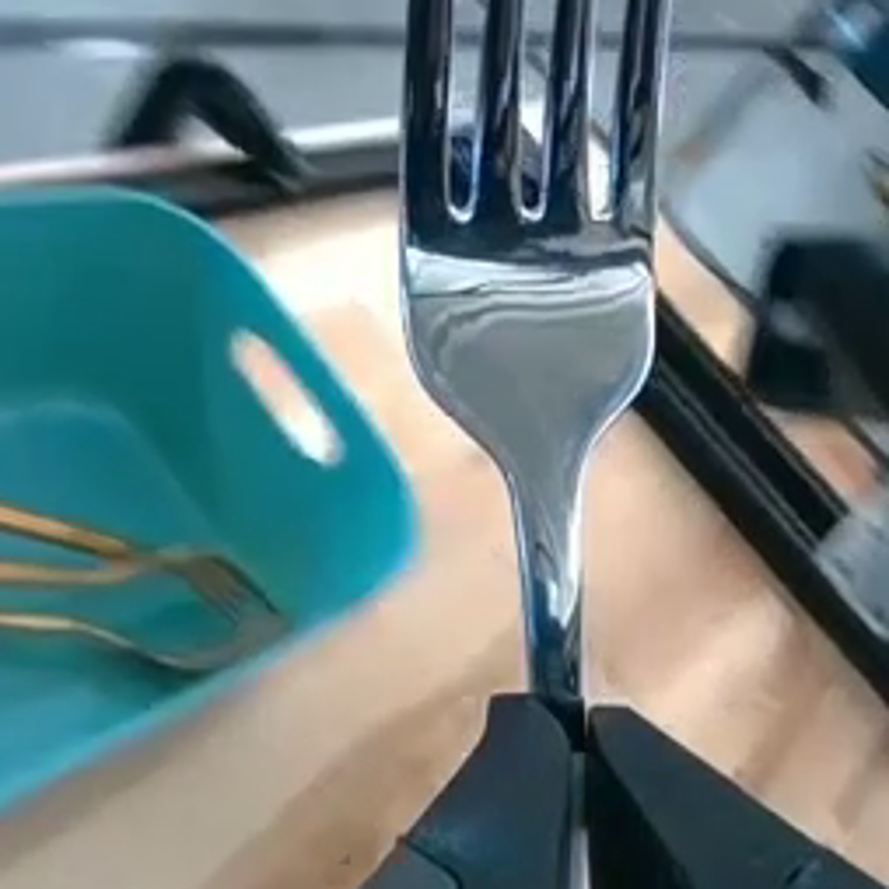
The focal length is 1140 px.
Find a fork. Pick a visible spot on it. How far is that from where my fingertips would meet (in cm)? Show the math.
Where the fingertips would meet: pixel (576, 752), depth ≈ 11.0 cm
Fork: pixel (540, 232), depth ≈ 10.4 cm
Ahead = object depth - fingertip depth = 10.4 - 11.0 = -0.6 cm
Right of the fingertips ≈ -0.4 cm
Down from the fingertips ≈ -4.9 cm
Distance = sqrt(ahead^2 + right^2 + down^2) = sqrt((-0.6)^2 + (-0.4)^2 + (-4.9)^2) = 5.0 cm
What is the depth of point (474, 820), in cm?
7.8
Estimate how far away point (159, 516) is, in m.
0.372
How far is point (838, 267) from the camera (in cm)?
30.9
